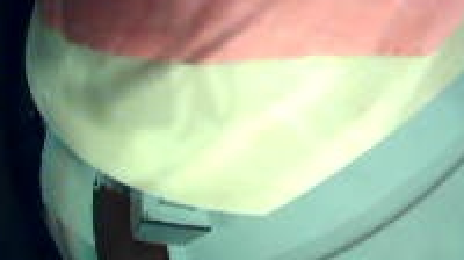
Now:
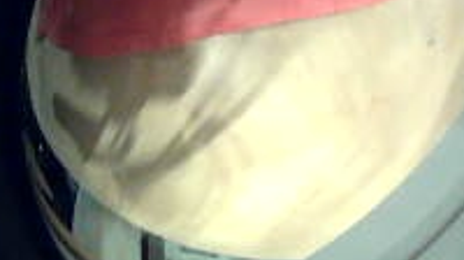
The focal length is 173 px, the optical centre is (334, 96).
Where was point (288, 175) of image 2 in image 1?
[211, 106]
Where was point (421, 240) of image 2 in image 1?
[388, 211]
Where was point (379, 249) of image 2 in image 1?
[346, 214]
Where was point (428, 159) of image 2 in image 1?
[407, 129]
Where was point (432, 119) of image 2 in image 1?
[414, 77]
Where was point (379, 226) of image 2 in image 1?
[348, 190]
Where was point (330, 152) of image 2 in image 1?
[266, 83]
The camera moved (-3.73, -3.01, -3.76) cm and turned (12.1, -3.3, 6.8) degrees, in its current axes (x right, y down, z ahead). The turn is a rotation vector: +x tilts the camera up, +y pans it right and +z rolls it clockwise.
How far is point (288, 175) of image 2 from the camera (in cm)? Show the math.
In image 1: (211, 106)
Lens distortion: too large to triangulate
Depth ≈ 14.4 cm
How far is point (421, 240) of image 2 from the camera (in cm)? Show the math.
In image 1: (388, 211)
Lens distortion: too large to triangulate
Depth ≈ 51.8 cm
